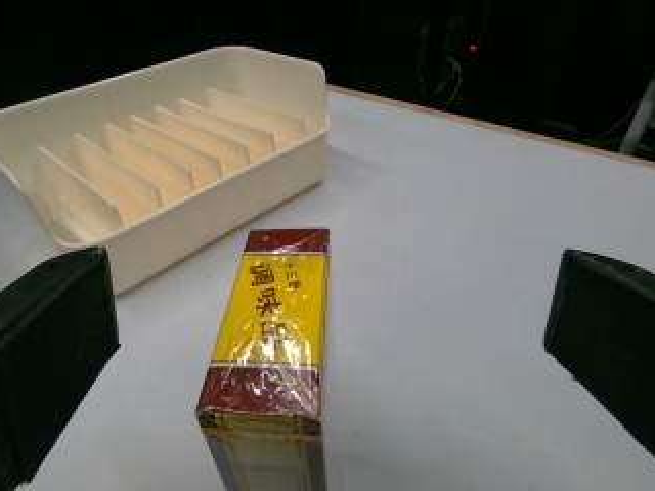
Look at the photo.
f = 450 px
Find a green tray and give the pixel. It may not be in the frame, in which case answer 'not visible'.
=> not visible
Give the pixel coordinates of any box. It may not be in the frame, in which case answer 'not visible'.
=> (271, 338)
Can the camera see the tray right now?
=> Yes
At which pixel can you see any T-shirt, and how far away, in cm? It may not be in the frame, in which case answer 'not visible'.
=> not visible
